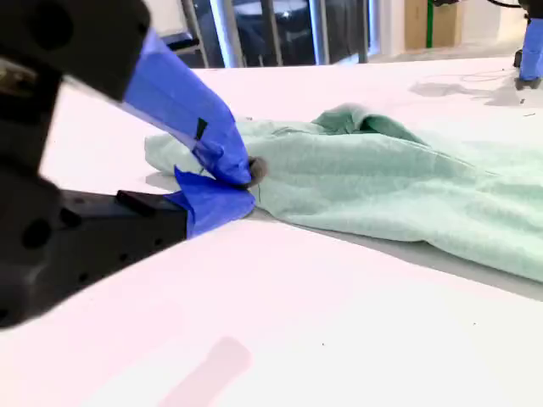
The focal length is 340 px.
Q: Checking: how far is pixel (465, 286) from my camera right now? Roughly is fine.
A: 11cm.
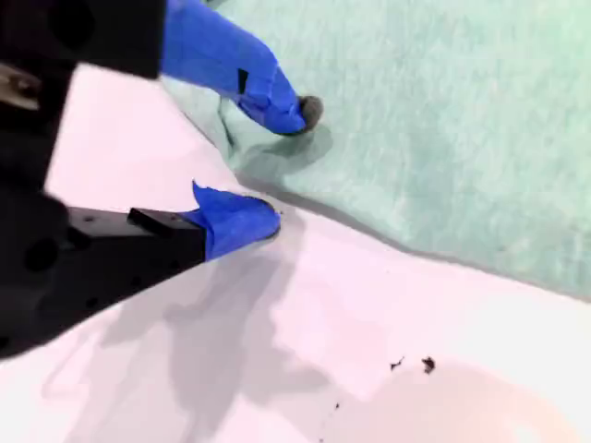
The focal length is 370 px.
Q: Checking: how far is pixel (18, 386) from my camera right now? Roughly is fine.
A: 15cm.
